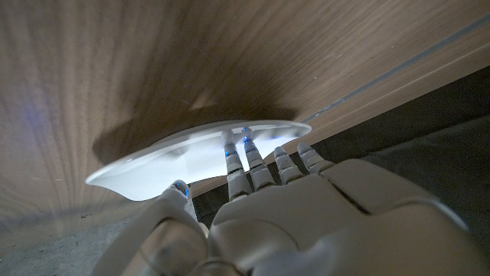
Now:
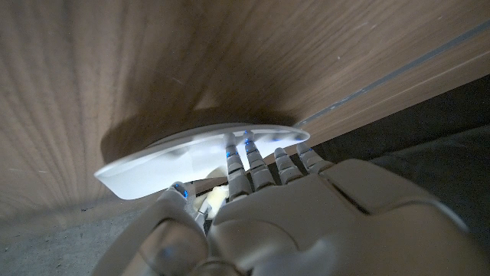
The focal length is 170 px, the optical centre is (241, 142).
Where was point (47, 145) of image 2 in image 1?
[67, 157]
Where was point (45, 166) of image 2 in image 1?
[61, 176]
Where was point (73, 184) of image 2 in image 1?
[81, 191]
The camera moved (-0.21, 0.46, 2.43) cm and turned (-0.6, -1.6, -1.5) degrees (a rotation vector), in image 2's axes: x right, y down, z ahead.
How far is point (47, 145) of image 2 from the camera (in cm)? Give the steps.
In image 1: (67, 157)
Lens distortion: small
With the camera's turn undone = (67, 157) rotated by (0.6, 1.6, 1.5) degrees = (76, 150)
Parallax in x = 76 - 47 = 29 px
Pixels from centre = 76 - 241 = -165 px
Depth = (focal length × move right - pixels from centre × move ahead) / parallax = (170 × (-0.21) - (-165) × 2.43) / 29 = (-35.7 - (-400.95)) / 29 = 365.25 / 29 = 12.6 cm
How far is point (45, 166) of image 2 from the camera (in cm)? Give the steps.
In image 1: (61, 176)
Lens distortion: small
With the camera's turn undone = (61, 176) rotated by (0.6, 1.6, 1.5) degrees = (70, 169)
Parallax in x = 70 - 45 = 25 px
Pixels from centre = 70 - 241 = -171 px
Depth = (focal length × move right - pixels from centre × move ahead) / parallax = (170 × (-0.21) - (-171) × 2.43) / 25 = (-35.7 - (-415.53)) / 25 = 379.83 / 25 = 15.2 cm
